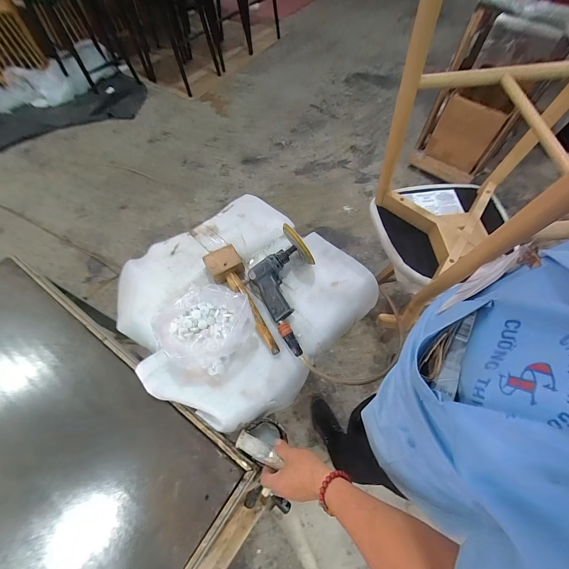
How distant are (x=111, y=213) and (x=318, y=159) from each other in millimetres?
1412

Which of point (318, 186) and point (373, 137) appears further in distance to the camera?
point (373, 137)

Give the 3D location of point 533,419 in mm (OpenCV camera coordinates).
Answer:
(136, 74, 148)

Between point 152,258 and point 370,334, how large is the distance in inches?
40.07

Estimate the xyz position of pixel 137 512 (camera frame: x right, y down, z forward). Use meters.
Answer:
(-0.242, 0.376, 0.446)

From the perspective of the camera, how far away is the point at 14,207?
163.0 centimetres

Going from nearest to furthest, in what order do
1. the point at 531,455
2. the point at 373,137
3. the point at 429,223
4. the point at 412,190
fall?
the point at 531,455 < the point at 429,223 < the point at 412,190 < the point at 373,137

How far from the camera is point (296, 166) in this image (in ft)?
6.219

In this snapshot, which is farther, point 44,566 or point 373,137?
point 373,137

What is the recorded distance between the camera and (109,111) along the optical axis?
6.388 feet

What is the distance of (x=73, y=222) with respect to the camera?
161.9 centimetres

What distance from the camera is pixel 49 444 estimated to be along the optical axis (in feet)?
1.645

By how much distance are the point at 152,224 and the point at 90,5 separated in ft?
4.839

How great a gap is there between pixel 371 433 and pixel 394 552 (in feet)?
0.582

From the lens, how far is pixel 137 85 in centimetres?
211.1

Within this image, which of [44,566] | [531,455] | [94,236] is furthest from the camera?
[94,236]

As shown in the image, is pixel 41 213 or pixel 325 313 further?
pixel 41 213

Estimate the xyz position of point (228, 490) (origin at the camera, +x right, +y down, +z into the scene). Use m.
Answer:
(-0.094, 0.348, 0.456)

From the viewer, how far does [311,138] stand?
2.040 metres

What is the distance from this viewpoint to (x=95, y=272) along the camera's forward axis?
4.905 ft

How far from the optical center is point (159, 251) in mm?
702

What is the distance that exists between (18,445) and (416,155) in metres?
2.162

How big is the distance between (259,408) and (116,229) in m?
1.518
